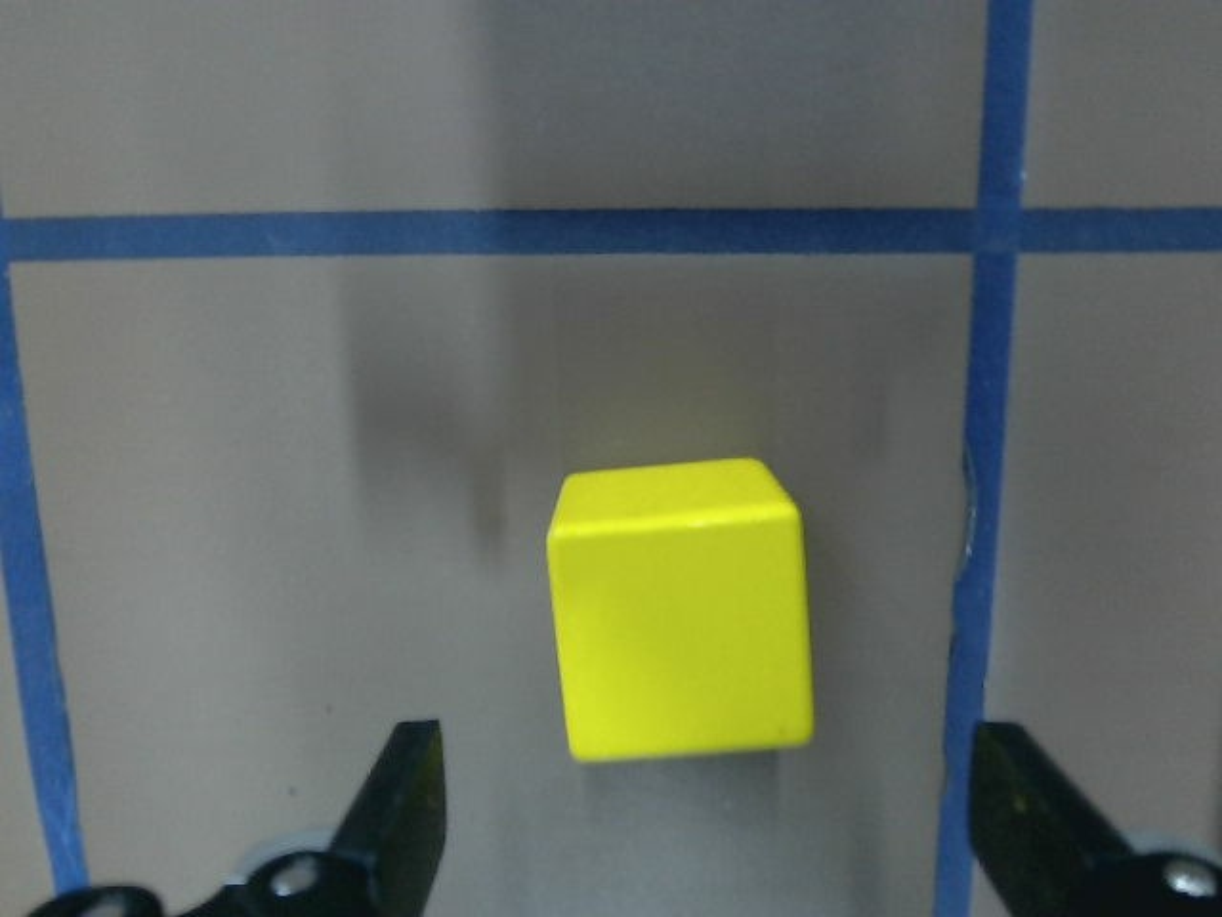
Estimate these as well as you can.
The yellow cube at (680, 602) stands 5.2 cm high.
